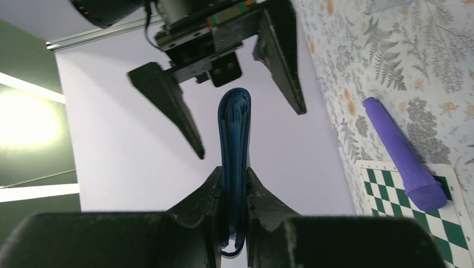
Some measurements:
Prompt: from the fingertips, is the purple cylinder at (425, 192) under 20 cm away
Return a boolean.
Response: false

